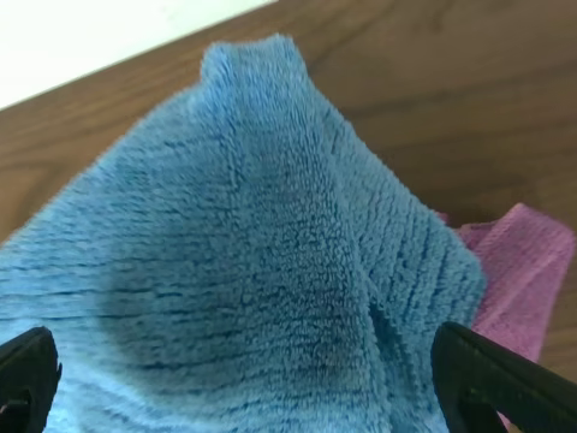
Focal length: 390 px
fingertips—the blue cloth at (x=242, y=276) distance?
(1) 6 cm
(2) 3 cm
2

